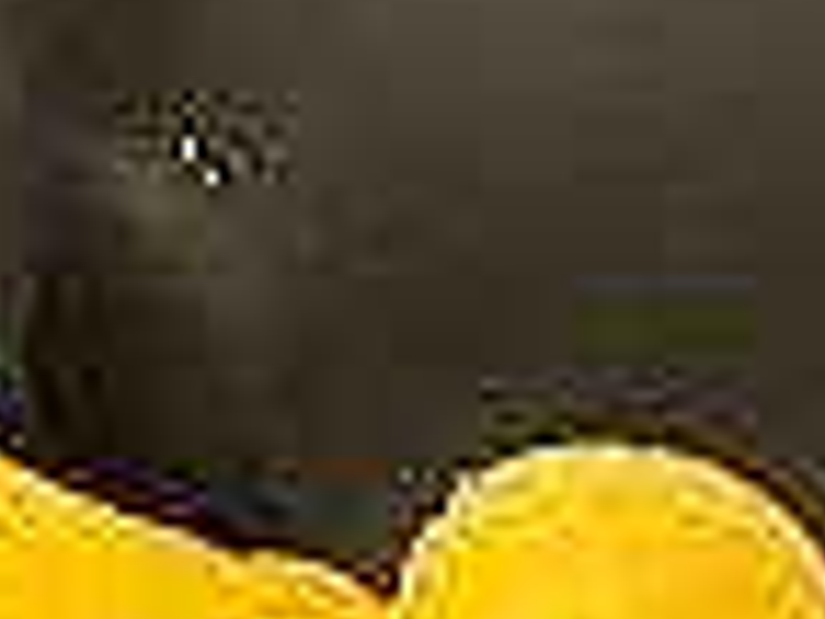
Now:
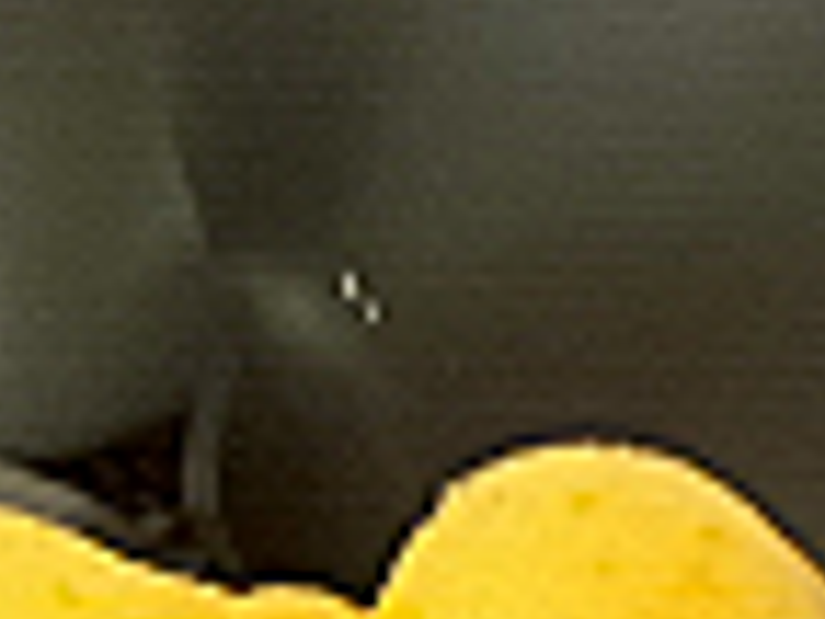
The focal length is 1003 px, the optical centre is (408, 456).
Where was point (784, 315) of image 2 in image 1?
[662, 162]
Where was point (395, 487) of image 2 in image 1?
[235, 369]
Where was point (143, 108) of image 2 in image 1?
out of view
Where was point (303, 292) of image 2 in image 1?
[129, 142]
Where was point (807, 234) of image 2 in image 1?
[688, 68]
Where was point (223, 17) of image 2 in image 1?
out of view
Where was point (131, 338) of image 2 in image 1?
out of view
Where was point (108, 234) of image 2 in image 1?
out of view
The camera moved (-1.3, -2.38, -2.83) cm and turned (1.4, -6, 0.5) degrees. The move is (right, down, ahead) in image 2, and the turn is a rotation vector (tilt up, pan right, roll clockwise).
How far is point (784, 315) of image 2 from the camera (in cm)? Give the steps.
Same point in image 1: (662, 162)
Lens distortion: small
Without the rotation = (662, 162) rotated by (-1.4, 6, -0.5) degrees = (772, 177)
Parallax in y = 177 - 315 = -138 px
Pixels from centre = 177 - 456 = -279 px
Depth = (focal length * move down - pixels from centre * move ahead) / parallax = (1003 * (-2.38) - (-279) * (-2.83)) / (-138) = (-2387.14 - 789.57) / (-138) = -3176.71 / (-138) = 23.0 cm
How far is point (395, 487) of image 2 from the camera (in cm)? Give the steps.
Same point in image 1: (235, 369)
Lens distortion: small
Without the rotation = (235, 369) rotated by (-1.4, 6, -0.5) degrees = (341, 396)
Parallax in y = 396 - 487 = -91 px
Pixels from centre = 396 - 456 = -60 px
Depth = (focal length * move down - pixels from centre * move ahead) / parallax = (1003 * (-2.38) - (-60) * (-2.83)) / (-91) = (-2387.14 - 169.8) / (-91) = -2556.94 / (-91) = 28.1 cm
